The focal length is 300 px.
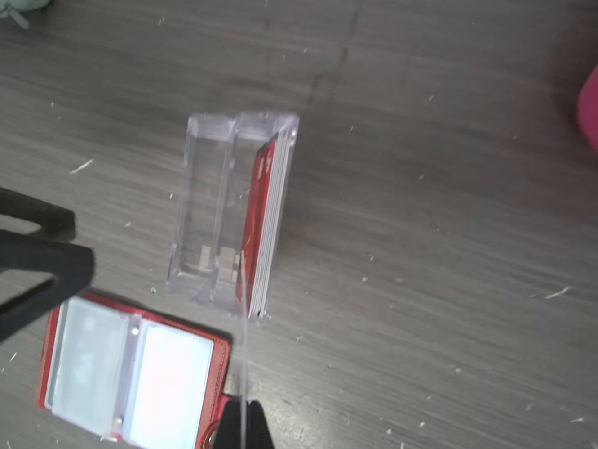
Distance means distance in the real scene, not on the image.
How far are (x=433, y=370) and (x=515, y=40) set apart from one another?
0.641 feet

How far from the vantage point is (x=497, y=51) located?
213mm

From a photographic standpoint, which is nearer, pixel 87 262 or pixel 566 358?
pixel 87 262

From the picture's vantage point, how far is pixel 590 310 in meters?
0.208

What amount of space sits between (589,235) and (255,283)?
0.653ft

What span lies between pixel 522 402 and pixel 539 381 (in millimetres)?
16

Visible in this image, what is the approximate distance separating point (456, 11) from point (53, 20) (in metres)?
0.298

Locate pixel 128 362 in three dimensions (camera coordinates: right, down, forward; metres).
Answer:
(-0.133, 0.101, 0.211)

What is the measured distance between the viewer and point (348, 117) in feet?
0.708

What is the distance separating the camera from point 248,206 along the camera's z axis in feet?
0.684

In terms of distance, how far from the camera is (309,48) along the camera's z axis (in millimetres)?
218

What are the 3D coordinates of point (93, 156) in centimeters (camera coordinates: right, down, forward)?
(-16.7, -5.2, 22.4)

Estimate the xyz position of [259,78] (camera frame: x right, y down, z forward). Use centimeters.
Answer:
(-3.0, -9.6, 21.9)

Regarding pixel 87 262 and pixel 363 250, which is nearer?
pixel 87 262

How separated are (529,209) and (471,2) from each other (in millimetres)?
123

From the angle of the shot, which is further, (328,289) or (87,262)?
(328,289)

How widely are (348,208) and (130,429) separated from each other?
0.231m

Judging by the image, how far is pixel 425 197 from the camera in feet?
0.699

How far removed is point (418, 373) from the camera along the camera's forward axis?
211mm

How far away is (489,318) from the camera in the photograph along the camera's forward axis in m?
0.210

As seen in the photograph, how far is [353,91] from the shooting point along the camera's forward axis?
0.216 metres
